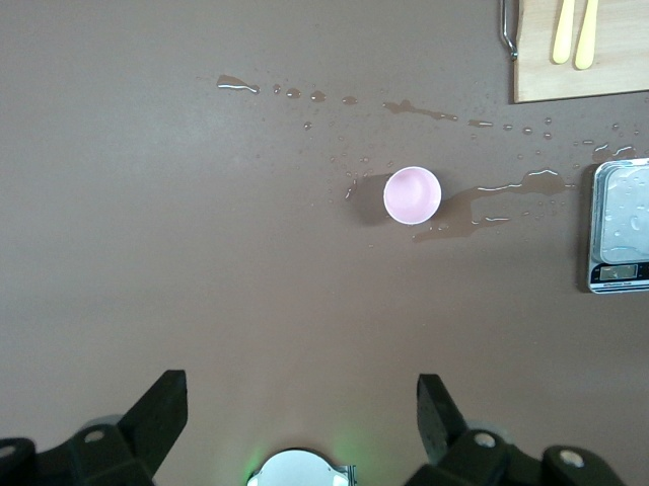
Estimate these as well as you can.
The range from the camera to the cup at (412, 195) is 23in.
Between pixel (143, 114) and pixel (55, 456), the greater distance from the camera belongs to pixel (143, 114).
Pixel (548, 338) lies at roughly 26in from the camera.
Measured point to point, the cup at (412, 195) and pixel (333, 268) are 7in apart.
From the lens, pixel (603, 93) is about 22in away.
